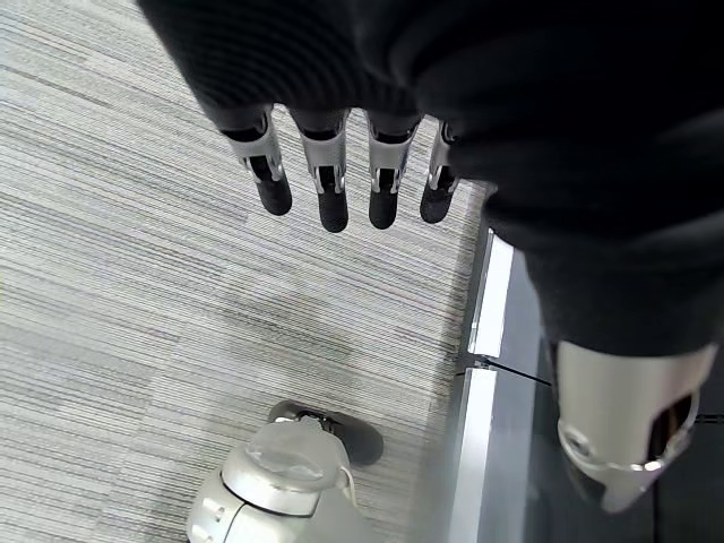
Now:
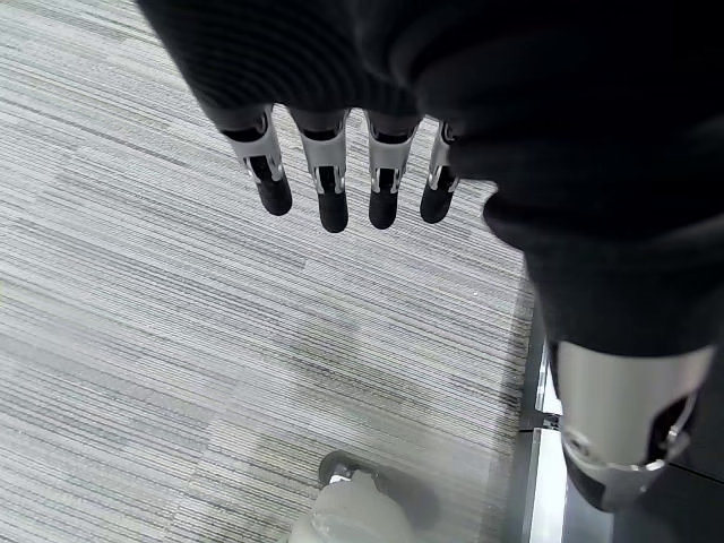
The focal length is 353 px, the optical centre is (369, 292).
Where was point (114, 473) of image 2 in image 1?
[50, 433]
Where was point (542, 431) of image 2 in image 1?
[473, 371]
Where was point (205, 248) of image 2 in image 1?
[133, 198]
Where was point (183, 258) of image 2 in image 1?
[109, 209]
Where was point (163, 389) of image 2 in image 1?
[97, 347]
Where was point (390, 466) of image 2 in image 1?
[337, 412]
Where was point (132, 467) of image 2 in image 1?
[70, 426]
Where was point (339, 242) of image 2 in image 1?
hidden
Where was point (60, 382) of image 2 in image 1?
out of view
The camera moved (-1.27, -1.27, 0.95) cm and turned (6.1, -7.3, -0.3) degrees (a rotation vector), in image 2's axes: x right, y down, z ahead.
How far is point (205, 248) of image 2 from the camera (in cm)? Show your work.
Same point in image 1: (133, 198)
Lens distortion: small
With the camera's turn undone = (133, 198) rotated by (-6.1, 7.3, 0.3) degrees = (198, 241)
Shift in x = 198 − 205 = -7 px, too small to triangulate
Estimated depth ≈ 60.5 cm
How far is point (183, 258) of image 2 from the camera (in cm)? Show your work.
Same point in image 1: (109, 209)
Lens distortion: small
With the camera's turn undone = (109, 209) rotated by (-6.1, 7.3, 0.3) degrees = (177, 252)
Shift in x = 177 − 183 = -6 px, too small to triangulate
Estimated depth ≈ 59.6 cm
